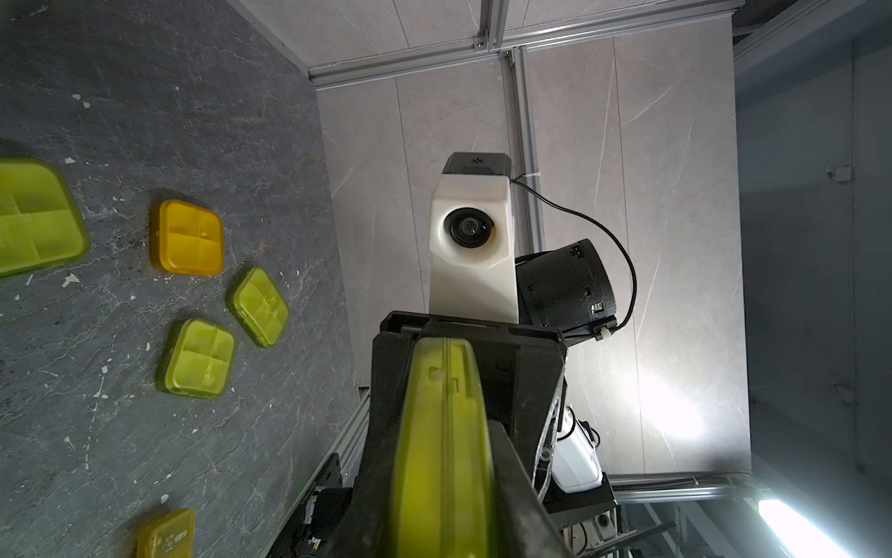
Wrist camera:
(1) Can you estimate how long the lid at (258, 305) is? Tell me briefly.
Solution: Estimated 9.2 centimeters.
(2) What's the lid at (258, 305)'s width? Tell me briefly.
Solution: About 6.4 centimeters.
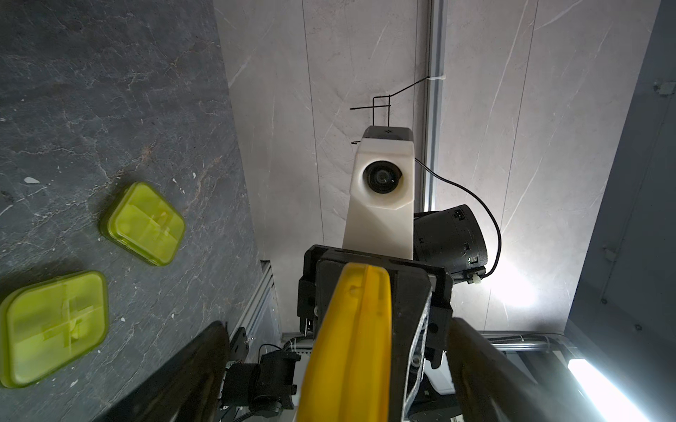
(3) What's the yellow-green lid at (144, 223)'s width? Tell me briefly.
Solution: About 9.1 centimeters.
